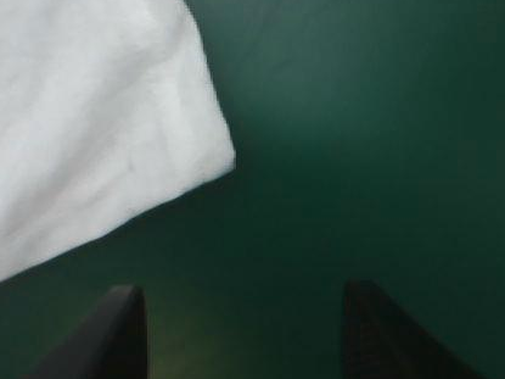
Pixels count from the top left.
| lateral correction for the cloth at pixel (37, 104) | left |
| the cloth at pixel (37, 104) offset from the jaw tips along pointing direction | 9.1 centimeters |
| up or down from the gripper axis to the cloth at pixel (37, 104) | up |
